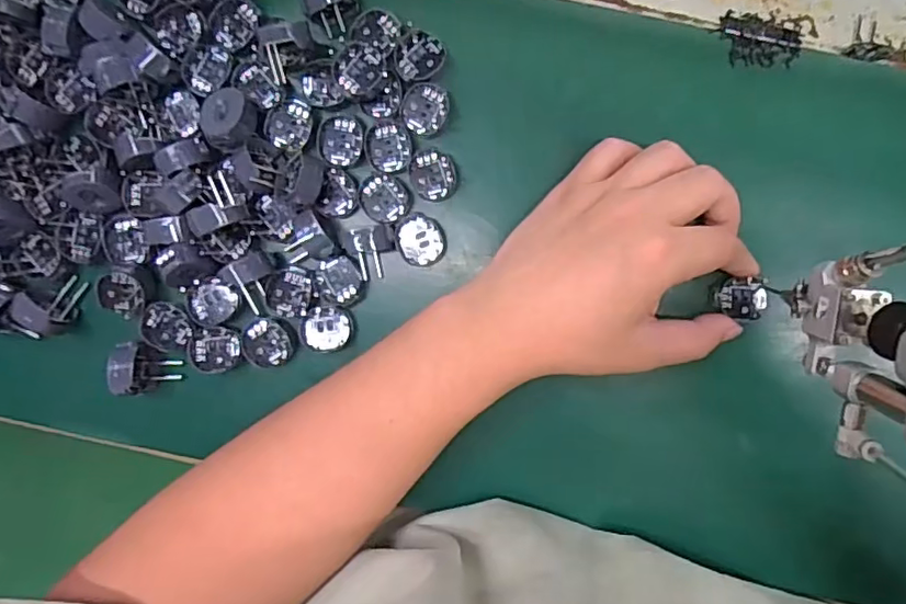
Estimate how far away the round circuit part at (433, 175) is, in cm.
34.0
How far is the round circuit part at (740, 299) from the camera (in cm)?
33.7
